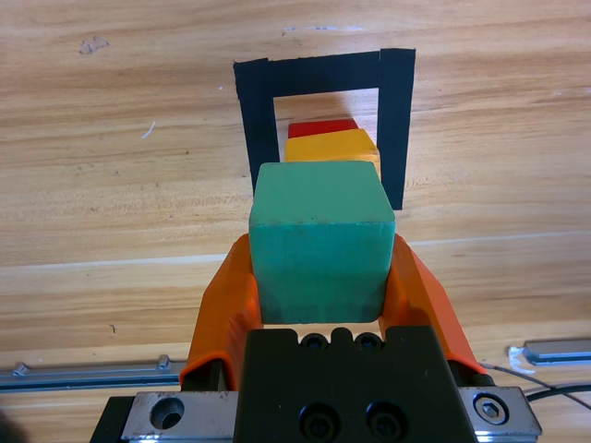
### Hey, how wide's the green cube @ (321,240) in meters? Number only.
0.040

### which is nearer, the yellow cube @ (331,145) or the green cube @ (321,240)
green cube

